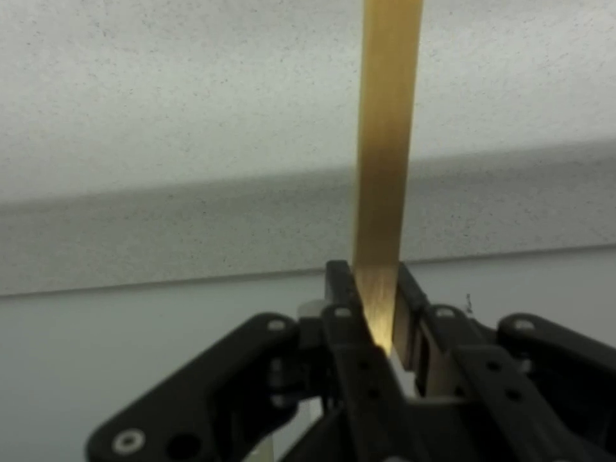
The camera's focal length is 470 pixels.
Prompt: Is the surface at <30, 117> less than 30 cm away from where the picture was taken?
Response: No.

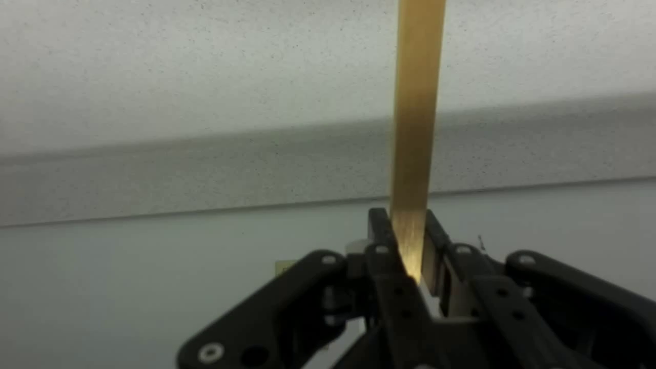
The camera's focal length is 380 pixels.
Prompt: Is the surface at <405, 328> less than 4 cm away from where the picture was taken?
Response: No.

